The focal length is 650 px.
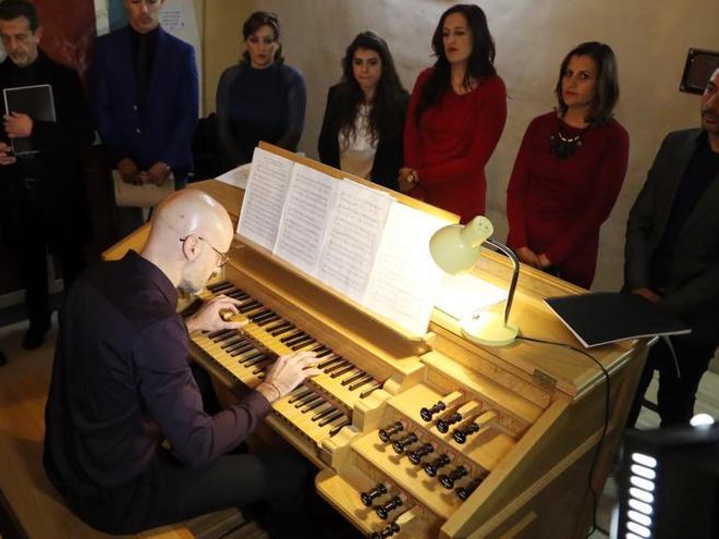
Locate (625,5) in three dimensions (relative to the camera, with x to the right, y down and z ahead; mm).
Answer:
(1494, -1485, 3754)

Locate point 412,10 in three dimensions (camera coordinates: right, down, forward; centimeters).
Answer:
(38, -188, 471)

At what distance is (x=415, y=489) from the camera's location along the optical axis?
1901 millimetres

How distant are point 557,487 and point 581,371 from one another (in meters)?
0.48

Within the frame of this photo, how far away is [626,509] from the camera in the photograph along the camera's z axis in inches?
38.0

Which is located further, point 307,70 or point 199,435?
point 307,70

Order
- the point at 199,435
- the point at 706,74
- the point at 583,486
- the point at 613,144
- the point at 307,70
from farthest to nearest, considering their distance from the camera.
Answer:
the point at 307,70
the point at 706,74
the point at 613,144
the point at 583,486
the point at 199,435

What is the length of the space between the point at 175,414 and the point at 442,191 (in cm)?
223

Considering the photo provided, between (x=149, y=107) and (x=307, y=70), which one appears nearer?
(x=149, y=107)

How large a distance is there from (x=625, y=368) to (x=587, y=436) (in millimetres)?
264

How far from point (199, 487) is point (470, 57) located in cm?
246

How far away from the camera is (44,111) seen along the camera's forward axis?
356 cm

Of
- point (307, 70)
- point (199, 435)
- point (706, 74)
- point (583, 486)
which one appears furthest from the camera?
point (307, 70)

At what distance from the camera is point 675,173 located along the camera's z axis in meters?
2.80

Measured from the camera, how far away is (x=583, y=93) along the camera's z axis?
3.01 metres

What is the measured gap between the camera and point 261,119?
3.98 metres

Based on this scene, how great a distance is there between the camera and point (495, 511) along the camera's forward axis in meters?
1.85

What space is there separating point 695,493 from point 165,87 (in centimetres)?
373

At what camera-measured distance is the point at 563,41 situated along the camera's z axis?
4036 millimetres

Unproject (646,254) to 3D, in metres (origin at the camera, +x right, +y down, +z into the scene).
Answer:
(1.27, -0.07, 2.96)

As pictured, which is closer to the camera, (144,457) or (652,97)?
(144,457)

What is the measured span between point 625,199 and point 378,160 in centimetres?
151

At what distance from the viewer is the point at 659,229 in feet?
9.47
